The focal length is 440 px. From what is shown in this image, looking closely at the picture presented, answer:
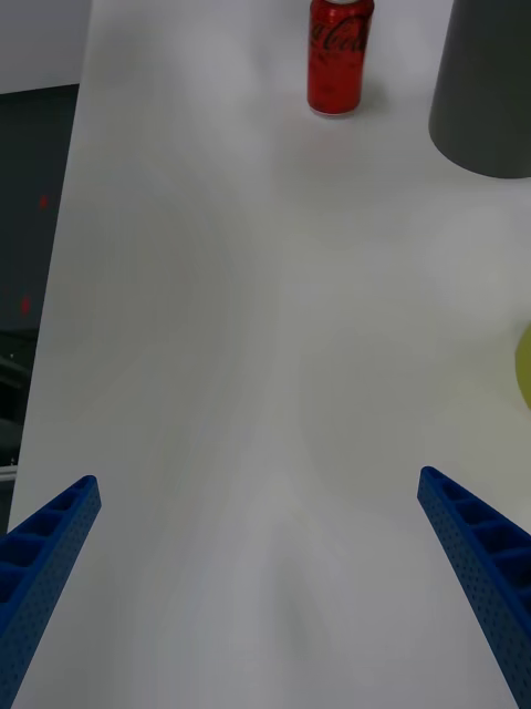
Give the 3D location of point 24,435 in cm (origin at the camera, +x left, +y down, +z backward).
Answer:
(18.1, 6.0, -33.1)

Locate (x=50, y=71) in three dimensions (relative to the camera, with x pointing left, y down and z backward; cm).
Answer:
(84.7, -115.1, -172.6)

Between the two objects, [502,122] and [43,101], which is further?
[43,101]

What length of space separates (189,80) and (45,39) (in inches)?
61.10

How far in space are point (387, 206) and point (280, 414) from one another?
0.814ft

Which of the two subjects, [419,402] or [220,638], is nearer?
[220,638]

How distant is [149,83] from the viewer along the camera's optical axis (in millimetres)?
538

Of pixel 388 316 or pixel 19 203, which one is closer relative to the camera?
pixel 388 316

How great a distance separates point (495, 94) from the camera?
1.290ft

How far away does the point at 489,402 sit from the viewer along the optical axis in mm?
352

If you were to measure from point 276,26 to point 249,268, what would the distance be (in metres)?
0.424

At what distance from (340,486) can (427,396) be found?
0.105 m

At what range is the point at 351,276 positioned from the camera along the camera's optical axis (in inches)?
15.72

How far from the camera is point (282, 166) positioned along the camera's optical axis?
1.527ft

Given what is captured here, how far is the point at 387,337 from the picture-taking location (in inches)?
14.68

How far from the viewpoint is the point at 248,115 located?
505 millimetres

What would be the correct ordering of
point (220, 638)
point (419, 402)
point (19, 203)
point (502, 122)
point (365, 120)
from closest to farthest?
point (220, 638) < point (419, 402) < point (502, 122) < point (365, 120) < point (19, 203)

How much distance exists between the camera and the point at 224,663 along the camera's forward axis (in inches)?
10.67

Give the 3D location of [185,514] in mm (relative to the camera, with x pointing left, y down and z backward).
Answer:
(54, 111, -308)

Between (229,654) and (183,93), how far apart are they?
1.890 ft

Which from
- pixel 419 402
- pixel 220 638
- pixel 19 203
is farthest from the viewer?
pixel 19 203

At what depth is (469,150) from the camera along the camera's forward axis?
1.476 feet

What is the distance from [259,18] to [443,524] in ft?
2.320
